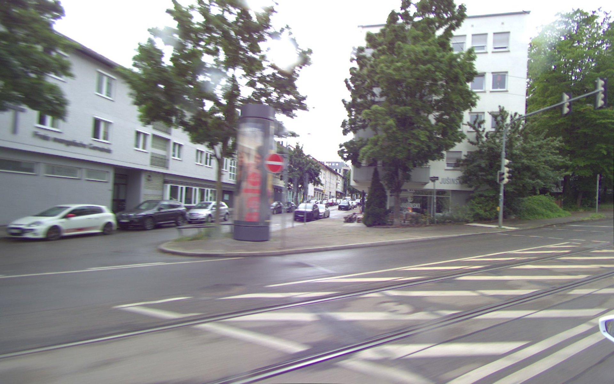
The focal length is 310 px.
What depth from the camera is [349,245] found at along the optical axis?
10644mm

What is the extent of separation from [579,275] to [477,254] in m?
2.60

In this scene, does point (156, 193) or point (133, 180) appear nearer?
point (133, 180)

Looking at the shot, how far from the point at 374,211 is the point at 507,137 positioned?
30.3ft

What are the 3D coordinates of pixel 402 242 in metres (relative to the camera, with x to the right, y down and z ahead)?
(3.56, 1.75, 12.02)

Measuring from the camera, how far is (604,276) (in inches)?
256

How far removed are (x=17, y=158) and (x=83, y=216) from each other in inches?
220

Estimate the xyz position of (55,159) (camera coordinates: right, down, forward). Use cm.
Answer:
(-1427, -189, 1772)

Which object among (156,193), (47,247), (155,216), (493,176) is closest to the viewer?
(47,247)

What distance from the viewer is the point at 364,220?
70.6 feet

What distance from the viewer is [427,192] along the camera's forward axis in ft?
83.3

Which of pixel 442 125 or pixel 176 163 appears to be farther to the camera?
pixel 176 163

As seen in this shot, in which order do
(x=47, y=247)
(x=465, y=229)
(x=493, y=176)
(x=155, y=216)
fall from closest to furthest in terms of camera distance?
(x=47, y=247) < (x=465, y=229) < (x=155, y=216) < (x=493, y=176)

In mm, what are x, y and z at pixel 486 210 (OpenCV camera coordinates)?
(11469, 989, 20325)

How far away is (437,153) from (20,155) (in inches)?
907

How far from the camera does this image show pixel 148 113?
1294 centimetres

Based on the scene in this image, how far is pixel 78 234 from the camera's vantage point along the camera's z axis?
14.4 m

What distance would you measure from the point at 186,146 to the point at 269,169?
2164cm

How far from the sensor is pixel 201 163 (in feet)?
103

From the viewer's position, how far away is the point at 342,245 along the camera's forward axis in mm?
10514

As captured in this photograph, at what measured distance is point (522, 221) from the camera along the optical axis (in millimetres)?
19123

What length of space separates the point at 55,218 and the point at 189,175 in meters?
16.6

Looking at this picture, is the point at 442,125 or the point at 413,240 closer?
the point at 413,240
